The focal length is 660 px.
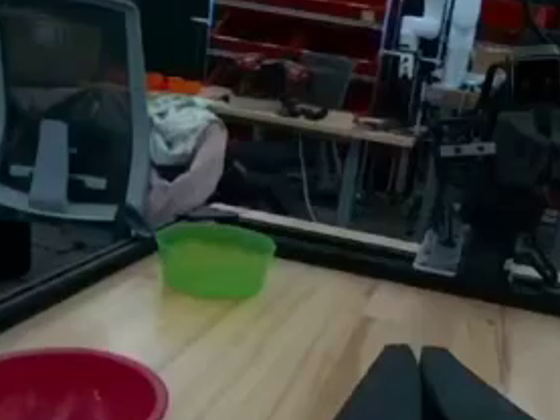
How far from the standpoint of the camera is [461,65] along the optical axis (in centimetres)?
239.6

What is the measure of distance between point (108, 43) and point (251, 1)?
1.887 meters

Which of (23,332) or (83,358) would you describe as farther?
(23,332)

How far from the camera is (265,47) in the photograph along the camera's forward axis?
3611mm

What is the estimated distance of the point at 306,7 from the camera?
3663mm

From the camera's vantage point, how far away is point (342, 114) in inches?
124.58

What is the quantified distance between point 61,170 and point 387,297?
1555 millimetres

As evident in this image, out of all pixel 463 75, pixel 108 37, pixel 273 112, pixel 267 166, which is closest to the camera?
pixel 108 37

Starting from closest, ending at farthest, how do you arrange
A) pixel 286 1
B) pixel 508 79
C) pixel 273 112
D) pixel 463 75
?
pixel 508 79 → pixel 463 75 → pixel 273 112 → pixel 286 1

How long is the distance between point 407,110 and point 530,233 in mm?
2316

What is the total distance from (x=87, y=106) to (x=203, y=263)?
1515 millimetres

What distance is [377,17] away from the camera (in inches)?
139.81

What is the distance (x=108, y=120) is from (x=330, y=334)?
158.9 centimetres

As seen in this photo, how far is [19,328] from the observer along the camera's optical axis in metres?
0.535

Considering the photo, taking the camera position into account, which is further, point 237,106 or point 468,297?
point 237,106

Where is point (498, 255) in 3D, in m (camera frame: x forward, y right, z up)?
(0.701, 0.243, -0.050)

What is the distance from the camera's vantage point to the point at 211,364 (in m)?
0.505

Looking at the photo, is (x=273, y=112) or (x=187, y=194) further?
(x=273, y=112)

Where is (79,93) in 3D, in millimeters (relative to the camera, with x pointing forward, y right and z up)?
(2036, -569, 332)

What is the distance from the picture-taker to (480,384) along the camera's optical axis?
8.5cm

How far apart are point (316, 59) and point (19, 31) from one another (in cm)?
148.2

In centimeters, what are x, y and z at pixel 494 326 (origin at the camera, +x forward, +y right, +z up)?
(63.1, 21.6, -11.7)

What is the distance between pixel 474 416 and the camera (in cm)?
7.5
